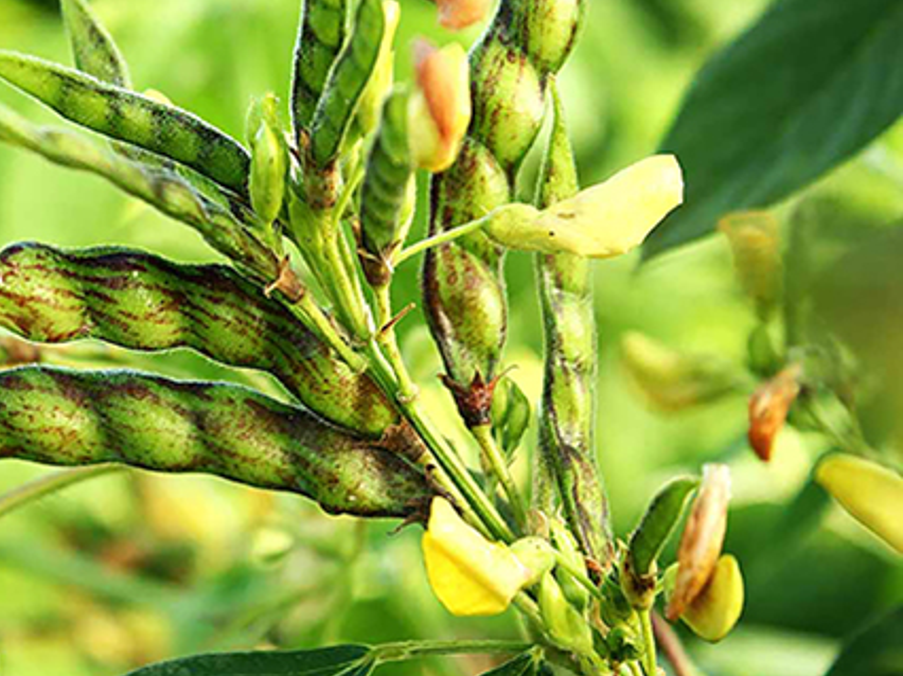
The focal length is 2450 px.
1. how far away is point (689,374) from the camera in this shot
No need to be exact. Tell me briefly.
332mm or so.
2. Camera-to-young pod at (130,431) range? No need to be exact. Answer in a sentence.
I'd say 234mm.
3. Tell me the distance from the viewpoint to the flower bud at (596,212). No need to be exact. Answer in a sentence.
It's roughly 228mm from the lens.
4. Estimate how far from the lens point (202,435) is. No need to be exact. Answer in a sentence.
The camera is 235mm from point (202,435).
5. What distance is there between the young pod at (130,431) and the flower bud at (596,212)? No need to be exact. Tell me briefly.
Roughly 49mm in a straight line.
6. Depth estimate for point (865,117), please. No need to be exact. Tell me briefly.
Estimated at 317mm.
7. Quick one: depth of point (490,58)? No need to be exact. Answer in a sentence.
I'd estimate 238mm.
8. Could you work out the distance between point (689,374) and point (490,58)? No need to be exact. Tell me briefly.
approx 106mm
